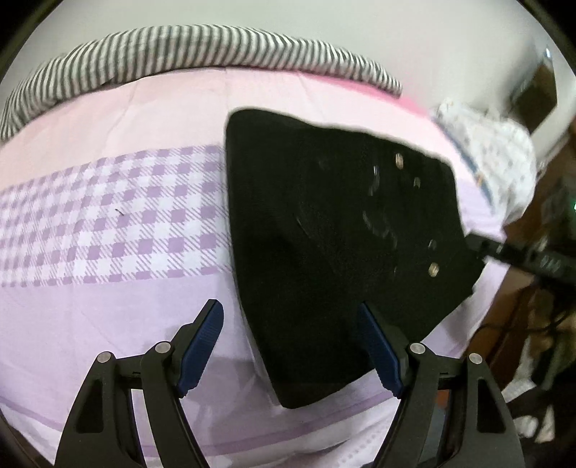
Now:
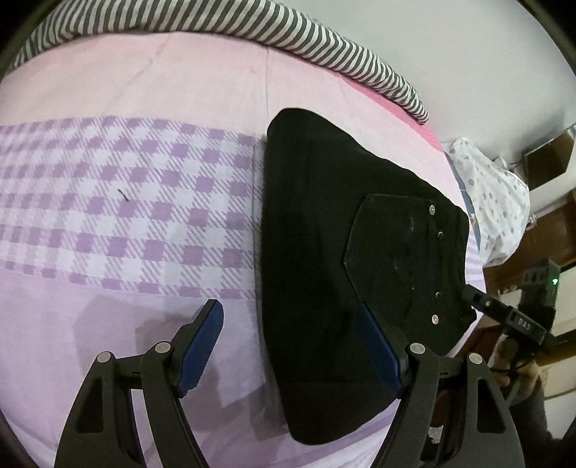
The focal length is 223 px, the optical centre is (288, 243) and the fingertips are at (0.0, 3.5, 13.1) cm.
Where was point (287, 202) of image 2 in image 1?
[244, 190]
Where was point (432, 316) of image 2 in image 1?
[428, 267]
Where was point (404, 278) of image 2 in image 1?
[381, 233]
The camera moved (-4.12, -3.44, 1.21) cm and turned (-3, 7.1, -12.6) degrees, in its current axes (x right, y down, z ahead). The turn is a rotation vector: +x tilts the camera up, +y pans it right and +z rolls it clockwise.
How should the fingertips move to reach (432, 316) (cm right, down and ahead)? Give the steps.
Match in image 1: (428, 267)
Lens distortion: too large to triangulate
Depth by eye ≈ 17.5 cm
Right of the camera ≈ 14.0 cm
Down from the camera ≈ 7.1 cm
Offset = (right, down, depth) − fingertips = (14.0, 7.1, 17.5) − (0.0, 3.5, 13.1) = (14.0, 3.6, 4.4) cm
Between the fingers? no
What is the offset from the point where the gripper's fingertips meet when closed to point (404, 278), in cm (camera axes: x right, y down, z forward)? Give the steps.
Match in image 1: (381, 233)
Lens distortion: too large to triangulate
Depth by eye ≈ 16.2 cm
Right of the camera ≈ 9.4 cm
Down from the camera ≈ 2.9 cm
Offset = (right, down, depth) − fingertips = (9.4, 2.9, 16.2) − (0.0, 3.5, 13.1) = (9.4, -0.6, 3.1) cm
Between the fingers? no
